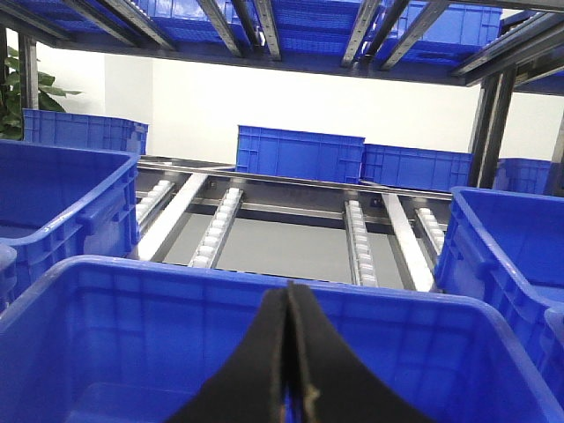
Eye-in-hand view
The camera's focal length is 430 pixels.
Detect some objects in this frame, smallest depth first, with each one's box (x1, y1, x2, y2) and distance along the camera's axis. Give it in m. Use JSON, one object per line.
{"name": "blue plastic bin", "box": [0, 244, 17, 313], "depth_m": 0.421}
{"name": "blue plastic bin", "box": [0, 256, 564, 423], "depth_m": 0.453}
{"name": "blue plastic bin", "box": [435, 188, 564, 366], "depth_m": 0.712}
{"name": "blue plastic bin", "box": [0, 140, 138, 298], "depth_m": 0.745}
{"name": "metal flow rack", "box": [0, 0, 564, 290], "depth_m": 1.244}
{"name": "blue plastic bin", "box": [236, 126, 364, 183], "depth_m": 1.310}
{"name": "blue plastic bin", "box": [367, 0, 502, 64], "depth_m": 1.350}
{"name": "blue plastic bin", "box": [271, 0, 360, 56], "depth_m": 1.354}
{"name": "blue plastic bin", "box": [133, 0, 258, 45], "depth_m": 1.458}
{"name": "blue plastic bin", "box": [361, 144, 472, 191], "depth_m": 1.548}
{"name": "blue plastic bin", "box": [493, 158, 551, 194], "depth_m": 1.697}
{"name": "blue plastic bin", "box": [24, 109, 148, 154], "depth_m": 1.720}

